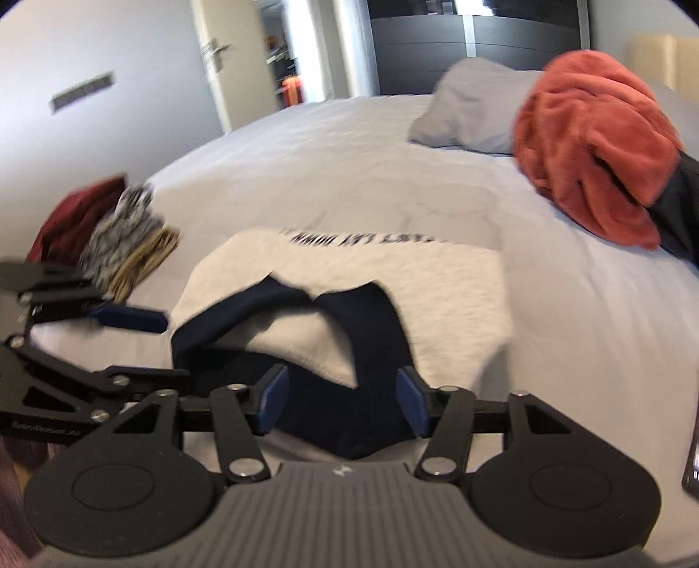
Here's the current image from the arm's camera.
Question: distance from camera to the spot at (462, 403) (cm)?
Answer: 8.3 centimeters

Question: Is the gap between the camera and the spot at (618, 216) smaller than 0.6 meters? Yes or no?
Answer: Yes

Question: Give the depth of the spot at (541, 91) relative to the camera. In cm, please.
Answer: 44.1 centimeters

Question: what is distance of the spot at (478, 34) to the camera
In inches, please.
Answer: 63.0 inches

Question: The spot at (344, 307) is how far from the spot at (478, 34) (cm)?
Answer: 251.3 centimeters

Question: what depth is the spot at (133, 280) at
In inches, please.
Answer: 17.5 inches

